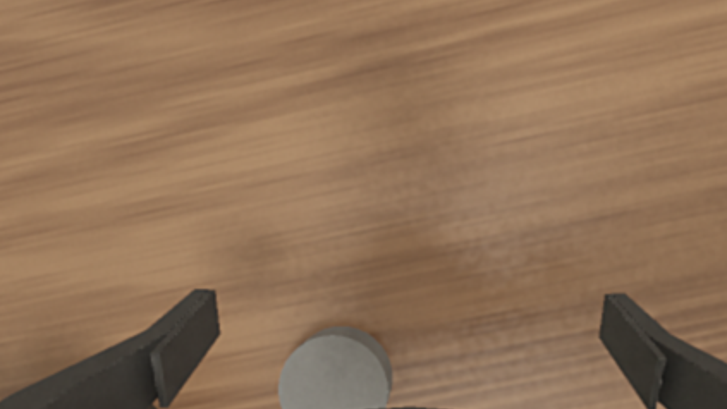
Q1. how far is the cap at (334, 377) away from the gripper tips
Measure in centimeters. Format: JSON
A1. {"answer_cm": 7.2}

